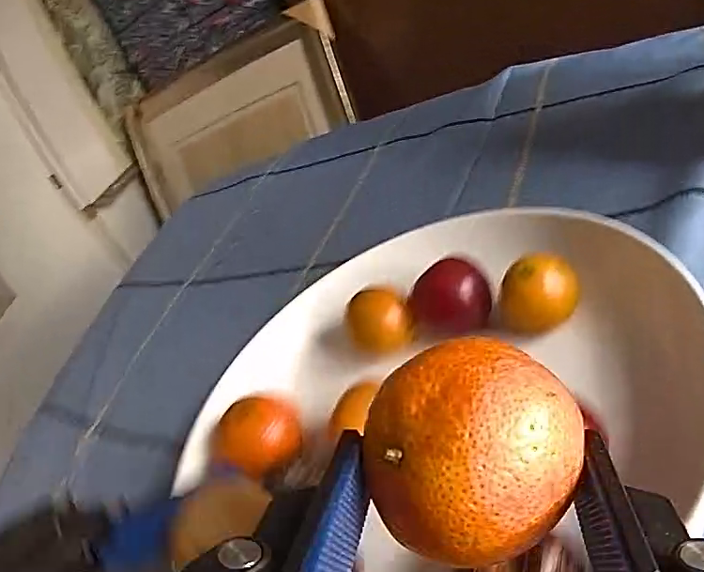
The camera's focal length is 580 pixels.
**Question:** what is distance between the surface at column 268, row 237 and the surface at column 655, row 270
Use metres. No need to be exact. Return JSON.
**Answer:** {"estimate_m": 0.36}

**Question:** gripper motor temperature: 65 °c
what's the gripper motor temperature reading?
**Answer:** 65 °c

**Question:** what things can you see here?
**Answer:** i can see several orange fruits, dark red round fruit, a big white dish, a blue cloth with lines on it, the gripper's jaws and a wooden cabinet in the background.

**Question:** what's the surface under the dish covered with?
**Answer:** a blue cloth with dark and pale lines

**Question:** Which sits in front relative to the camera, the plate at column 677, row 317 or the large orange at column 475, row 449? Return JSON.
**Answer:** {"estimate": "large orange"}

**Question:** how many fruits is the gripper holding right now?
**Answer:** it's holding just one fruit.

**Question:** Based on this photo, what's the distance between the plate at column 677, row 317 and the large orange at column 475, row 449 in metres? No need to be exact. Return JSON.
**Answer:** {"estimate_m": 0.16}

